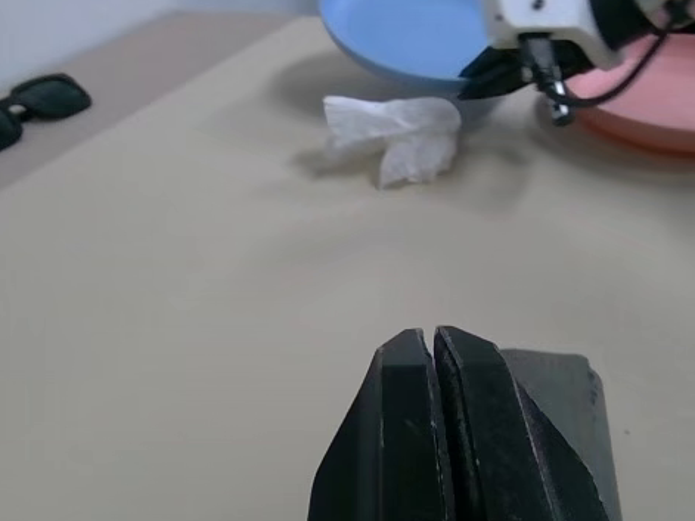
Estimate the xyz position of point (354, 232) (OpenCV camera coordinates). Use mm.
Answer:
(5, -16, 343)

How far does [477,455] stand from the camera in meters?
0.062

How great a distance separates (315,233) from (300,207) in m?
0.034

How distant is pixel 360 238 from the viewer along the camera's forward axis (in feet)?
1.108

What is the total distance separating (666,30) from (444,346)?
1.056 ft

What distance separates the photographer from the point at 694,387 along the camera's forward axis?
22.2cm

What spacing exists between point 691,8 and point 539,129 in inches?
5.06

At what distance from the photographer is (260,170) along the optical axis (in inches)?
16.40

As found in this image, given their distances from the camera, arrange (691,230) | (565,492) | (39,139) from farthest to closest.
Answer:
1. (39,139)
2. (691,230)
3. (565,492)

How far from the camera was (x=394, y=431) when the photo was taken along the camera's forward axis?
65 millimetres

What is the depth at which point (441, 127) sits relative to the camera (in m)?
0.378

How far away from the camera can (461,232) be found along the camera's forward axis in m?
0.331

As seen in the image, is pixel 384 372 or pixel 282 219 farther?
pixel 282 219

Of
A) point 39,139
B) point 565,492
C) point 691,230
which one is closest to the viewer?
point 565,492

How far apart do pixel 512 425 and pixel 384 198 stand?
0.309 meters

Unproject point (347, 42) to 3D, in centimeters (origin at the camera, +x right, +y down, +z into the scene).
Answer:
(0.1, -16.2, 44.4)

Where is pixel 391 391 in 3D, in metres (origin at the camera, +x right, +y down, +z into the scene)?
(0.006, 0.016, 0.071)

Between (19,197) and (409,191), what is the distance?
0.277m

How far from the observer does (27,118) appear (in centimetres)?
54.5

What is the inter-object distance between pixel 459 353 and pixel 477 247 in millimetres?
246

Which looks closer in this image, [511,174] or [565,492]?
[565,492]

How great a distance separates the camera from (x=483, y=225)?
33.5 cm

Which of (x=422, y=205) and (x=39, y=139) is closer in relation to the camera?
(x=422, y=205)
